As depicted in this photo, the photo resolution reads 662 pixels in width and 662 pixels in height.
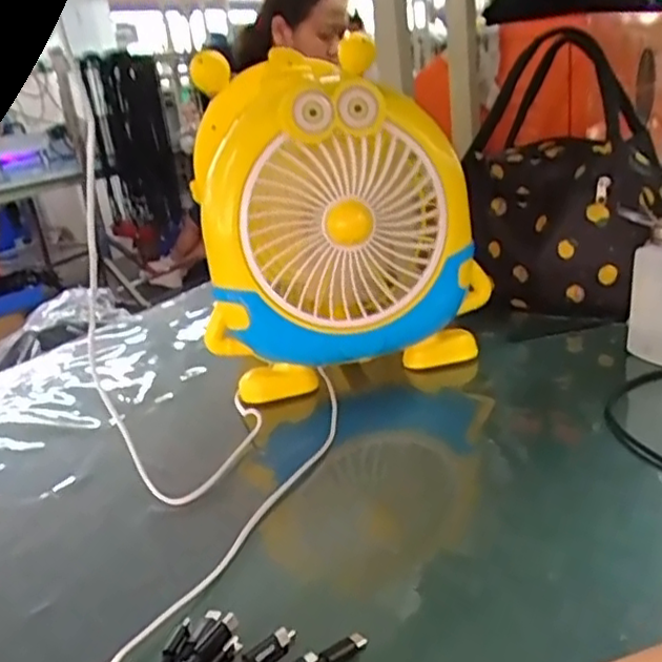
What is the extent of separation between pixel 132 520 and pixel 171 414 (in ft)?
0.539

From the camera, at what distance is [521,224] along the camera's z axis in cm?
75.7

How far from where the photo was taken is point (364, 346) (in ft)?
2.111

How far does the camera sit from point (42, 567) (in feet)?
1.483

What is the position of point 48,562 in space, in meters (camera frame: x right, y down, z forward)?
(-0.187, 0.154, 0.457)

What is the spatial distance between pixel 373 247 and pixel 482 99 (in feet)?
1.539

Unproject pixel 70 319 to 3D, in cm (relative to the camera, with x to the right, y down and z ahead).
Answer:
(-49.4, -2.1, 131.0)

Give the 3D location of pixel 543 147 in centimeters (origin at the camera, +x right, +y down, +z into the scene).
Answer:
(24.2, -20.9, 78.4)

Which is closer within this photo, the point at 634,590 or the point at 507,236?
the point at 634,590

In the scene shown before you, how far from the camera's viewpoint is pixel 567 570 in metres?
0.394

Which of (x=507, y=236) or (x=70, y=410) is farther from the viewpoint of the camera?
(x=507, y=236)

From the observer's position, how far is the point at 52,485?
54.8cm

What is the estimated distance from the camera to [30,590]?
432 millimetres

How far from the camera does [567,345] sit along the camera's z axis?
71.5 centimetres

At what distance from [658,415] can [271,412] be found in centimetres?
34.0

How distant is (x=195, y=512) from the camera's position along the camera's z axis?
1.595 feet

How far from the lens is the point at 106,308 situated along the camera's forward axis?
1399 mm

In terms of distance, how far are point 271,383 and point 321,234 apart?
14.5 cm

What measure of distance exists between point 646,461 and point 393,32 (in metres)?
0.516

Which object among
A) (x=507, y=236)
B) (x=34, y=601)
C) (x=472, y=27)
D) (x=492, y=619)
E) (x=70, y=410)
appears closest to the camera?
(x=492, y=619)

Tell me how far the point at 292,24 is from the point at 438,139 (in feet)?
3.356

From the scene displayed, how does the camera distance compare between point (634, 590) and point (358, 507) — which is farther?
point (358, 507)

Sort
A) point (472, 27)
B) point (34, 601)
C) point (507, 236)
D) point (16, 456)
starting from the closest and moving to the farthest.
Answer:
point (34, 601) < point (16, 456) < point (507, 236) < point (472, 27)
